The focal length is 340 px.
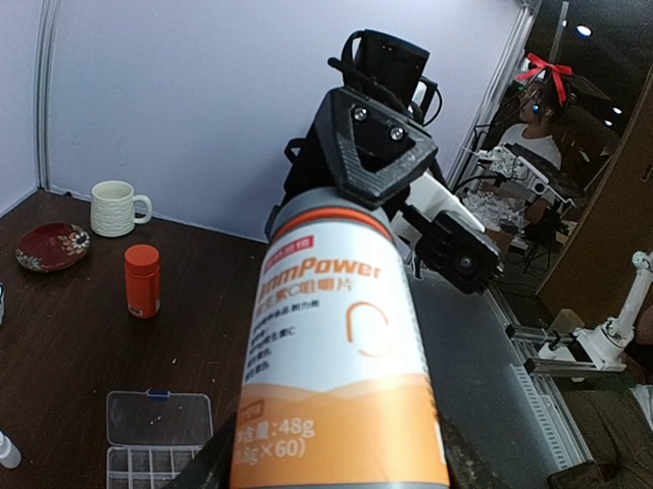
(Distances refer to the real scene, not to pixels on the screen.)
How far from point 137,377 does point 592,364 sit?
39.13 inches

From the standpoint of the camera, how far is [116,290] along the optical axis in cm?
49.5

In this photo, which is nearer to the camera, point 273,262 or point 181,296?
point 273,262

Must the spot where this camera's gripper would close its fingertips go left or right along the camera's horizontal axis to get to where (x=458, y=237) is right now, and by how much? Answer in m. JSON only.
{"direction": "right", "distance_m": 0.073}

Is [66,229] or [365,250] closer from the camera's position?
[365,250]

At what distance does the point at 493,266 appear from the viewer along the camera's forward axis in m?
0.193

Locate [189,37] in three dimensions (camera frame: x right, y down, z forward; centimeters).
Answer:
(-30.0, -44.7, 56.3)

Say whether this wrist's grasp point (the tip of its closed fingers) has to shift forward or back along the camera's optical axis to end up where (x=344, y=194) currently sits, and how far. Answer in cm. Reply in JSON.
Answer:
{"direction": "forward", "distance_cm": 2.9}

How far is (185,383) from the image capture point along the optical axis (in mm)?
413

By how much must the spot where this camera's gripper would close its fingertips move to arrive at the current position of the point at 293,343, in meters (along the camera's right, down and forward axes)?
(-0.011, -0.033, -0.018)

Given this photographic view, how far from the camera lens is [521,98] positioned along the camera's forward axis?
52.0cm

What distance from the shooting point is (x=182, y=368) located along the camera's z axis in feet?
1.410

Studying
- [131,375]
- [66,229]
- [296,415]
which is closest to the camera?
[296,415]

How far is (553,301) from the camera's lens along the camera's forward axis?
8.439 ft

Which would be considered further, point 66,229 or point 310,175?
point 66,229

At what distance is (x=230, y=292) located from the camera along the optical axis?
0.593 metres

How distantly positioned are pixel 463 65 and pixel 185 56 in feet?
1.928

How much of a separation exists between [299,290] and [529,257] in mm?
4165

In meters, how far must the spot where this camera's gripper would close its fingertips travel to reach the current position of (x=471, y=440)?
0.493

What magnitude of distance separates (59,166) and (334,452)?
978mm

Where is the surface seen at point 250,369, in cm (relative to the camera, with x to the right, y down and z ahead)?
(-2.1, 2.8, 7.9)

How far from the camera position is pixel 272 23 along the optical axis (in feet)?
1.859

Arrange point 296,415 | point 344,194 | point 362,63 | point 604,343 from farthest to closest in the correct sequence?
point 604,343
point 362,63
point 344,194
point 296,415

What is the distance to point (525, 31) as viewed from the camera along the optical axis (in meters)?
0.555

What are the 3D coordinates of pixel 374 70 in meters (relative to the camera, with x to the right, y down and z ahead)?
(0.029, -0.137, 0.228)

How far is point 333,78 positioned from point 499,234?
22.90 inches

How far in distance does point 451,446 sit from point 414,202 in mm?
163
